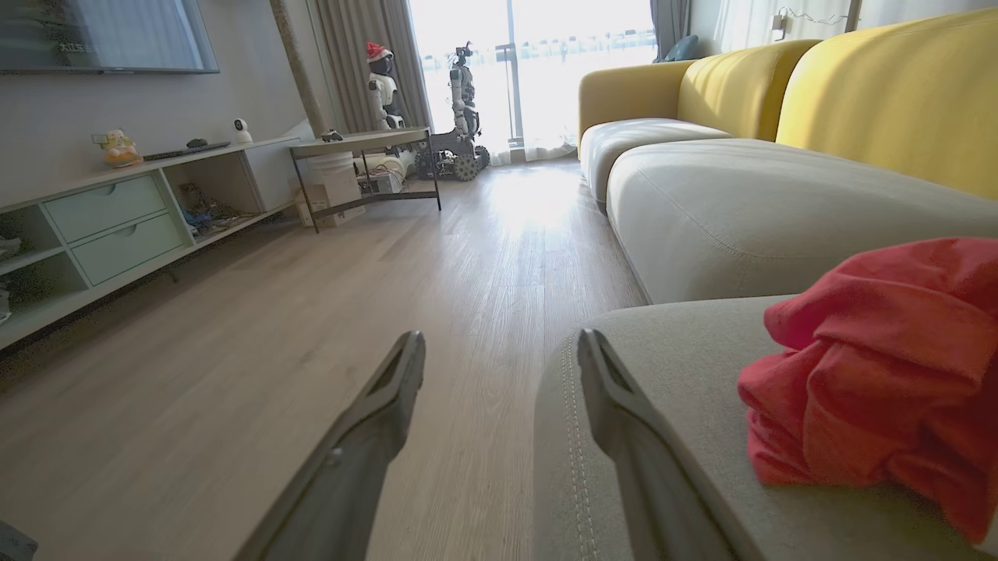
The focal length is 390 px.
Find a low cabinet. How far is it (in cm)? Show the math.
Pixel: (116, 218)
Edges: (113, 171), (160, 267)
Size in the image = sqrt((160 - 113)^2 + (267 - 171)^2) = 107 px
Real size ≈ 37.8 cm
Distance from the camera = focal length * real size / size in the image = 390 * 37.8 / 107 = 137.8 cm
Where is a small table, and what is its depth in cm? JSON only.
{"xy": [359, 147], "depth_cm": 190.2}
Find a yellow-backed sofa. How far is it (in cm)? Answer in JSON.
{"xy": [881, 93], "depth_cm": 89.2}
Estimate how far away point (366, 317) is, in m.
1.215
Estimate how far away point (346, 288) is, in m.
1.441
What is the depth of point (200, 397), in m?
0.945
